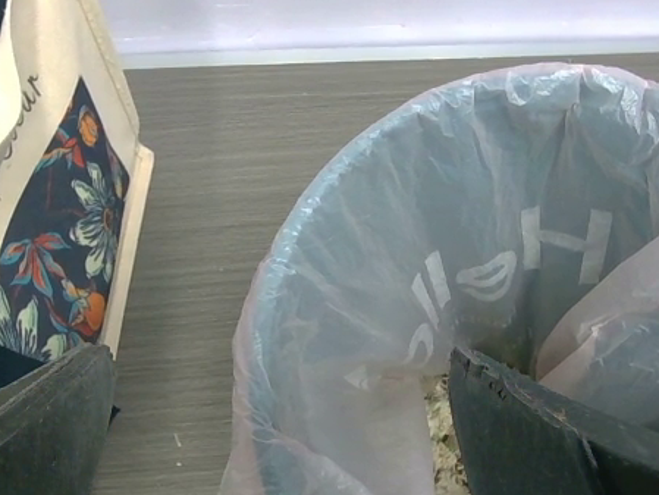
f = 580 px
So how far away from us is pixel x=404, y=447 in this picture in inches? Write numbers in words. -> Ten inches
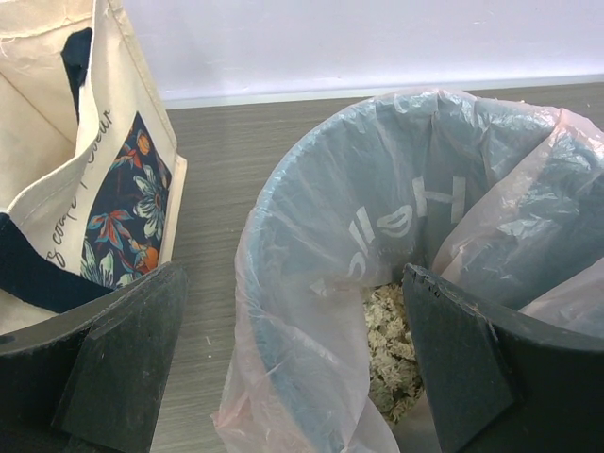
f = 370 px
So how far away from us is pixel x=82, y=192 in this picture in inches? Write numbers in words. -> Twelve inches
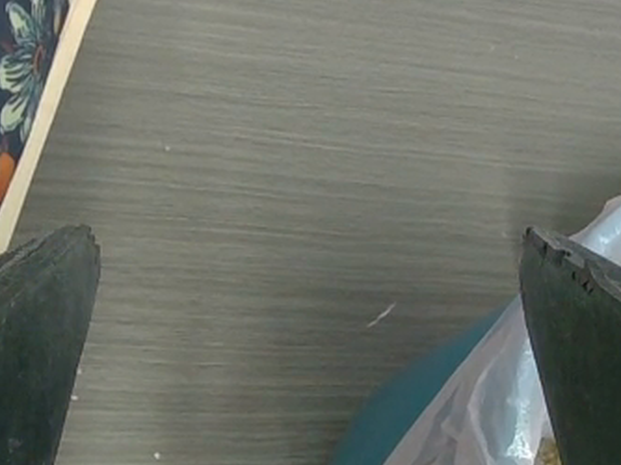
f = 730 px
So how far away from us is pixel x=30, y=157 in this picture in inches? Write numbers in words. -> Seventeen inches
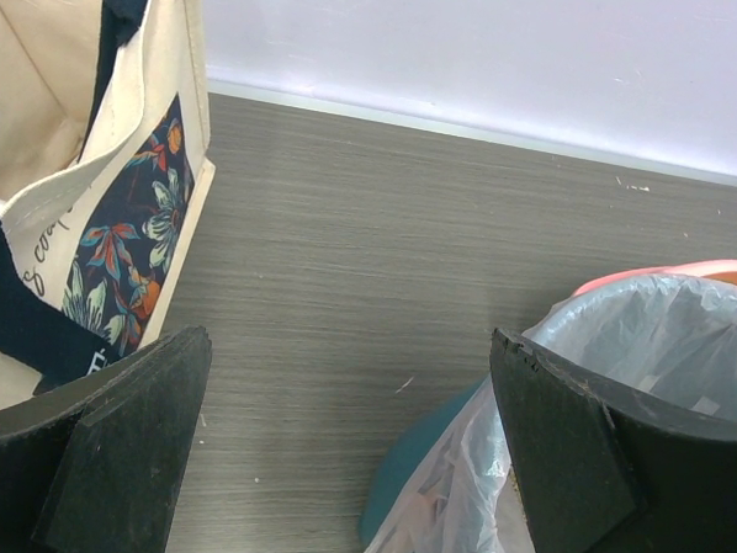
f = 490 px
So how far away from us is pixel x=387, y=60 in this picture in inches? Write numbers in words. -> Twenty-two inches
